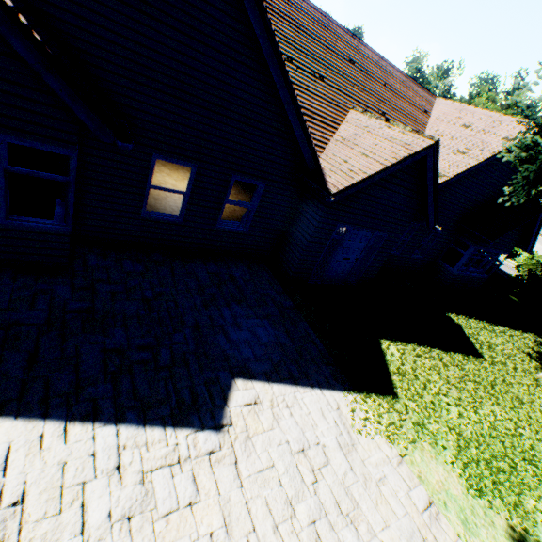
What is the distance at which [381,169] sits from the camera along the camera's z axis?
7.75 m

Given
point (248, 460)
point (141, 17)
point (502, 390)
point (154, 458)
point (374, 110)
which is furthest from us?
point (374, 110)

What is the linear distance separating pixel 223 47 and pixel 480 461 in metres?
10.2

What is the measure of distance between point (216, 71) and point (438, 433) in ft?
30.2

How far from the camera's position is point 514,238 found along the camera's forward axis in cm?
1550

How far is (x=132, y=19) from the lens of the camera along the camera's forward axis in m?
5.41

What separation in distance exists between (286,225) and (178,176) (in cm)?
697

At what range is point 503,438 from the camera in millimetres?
7263

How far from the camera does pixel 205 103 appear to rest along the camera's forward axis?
22.0 feet

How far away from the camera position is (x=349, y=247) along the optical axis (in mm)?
10127

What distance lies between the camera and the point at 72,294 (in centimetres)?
602

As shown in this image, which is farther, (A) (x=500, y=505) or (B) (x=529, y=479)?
(B) (x=529, y=479)

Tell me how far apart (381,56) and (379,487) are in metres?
15.6

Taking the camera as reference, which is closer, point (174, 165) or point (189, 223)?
point (189, 223)

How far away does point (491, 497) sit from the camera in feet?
18.7

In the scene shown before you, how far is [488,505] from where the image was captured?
18.1 ft

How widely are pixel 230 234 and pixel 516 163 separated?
31.4 ft

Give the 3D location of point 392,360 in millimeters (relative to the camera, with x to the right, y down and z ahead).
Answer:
(3336, 2453, 8171)

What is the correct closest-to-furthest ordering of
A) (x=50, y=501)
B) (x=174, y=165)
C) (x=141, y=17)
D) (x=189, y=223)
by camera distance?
(x=50, y=501) < (x=141, y=17) < (x=189, y=223) < (x=174, y=165)

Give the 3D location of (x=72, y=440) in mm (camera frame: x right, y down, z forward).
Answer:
(-2599, 2231, 4016)

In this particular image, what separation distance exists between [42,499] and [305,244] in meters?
7.55

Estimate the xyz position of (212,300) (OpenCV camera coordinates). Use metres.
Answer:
(-1.45, 0.73, 7.49)

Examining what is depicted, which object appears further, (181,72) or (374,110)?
(374,110)
